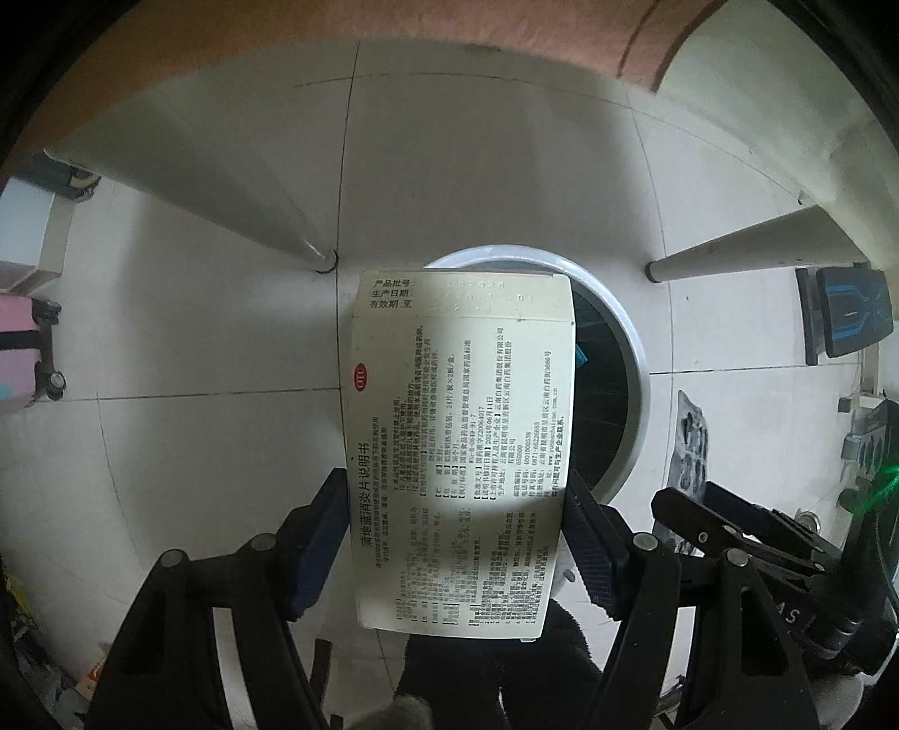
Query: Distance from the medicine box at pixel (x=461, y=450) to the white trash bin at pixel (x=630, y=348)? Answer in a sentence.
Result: The distance from the white trash bin to the medicine box is 8.3 in.
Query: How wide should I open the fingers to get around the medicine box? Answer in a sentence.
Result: Width-wise, the medicine box comes in at 2.9 in.
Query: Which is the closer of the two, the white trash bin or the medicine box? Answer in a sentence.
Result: Of the white trash bin and the medicine box, the camera is closer to the medicine box.
